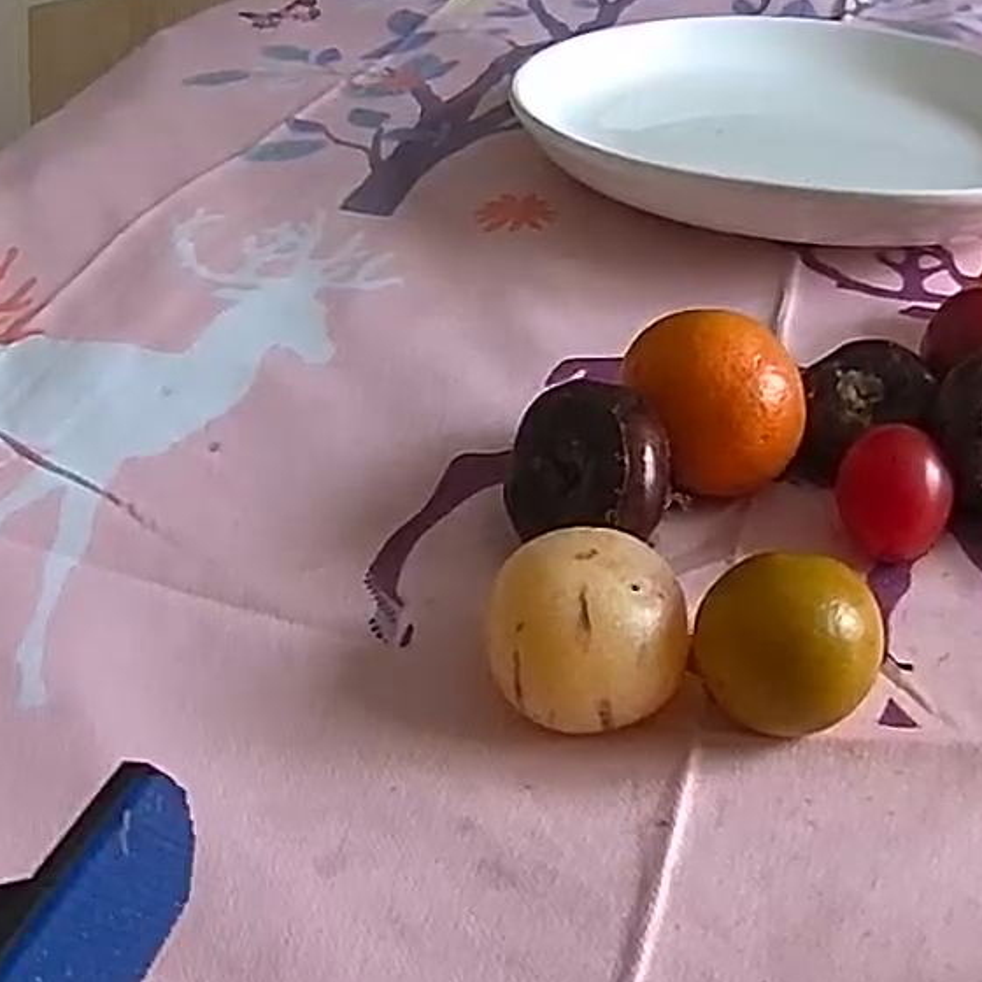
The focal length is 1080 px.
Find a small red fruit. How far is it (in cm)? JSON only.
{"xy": [895, 491], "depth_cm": 24.4}
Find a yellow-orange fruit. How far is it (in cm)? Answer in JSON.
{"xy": [786, 642], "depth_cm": 19.9}
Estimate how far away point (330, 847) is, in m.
0.188
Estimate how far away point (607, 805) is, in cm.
19.8
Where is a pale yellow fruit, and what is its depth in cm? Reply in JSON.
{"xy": [590, 630], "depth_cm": 19.9}
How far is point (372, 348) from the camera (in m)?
0.329
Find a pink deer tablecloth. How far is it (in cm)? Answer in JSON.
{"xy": [120, 405], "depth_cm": 30.1}
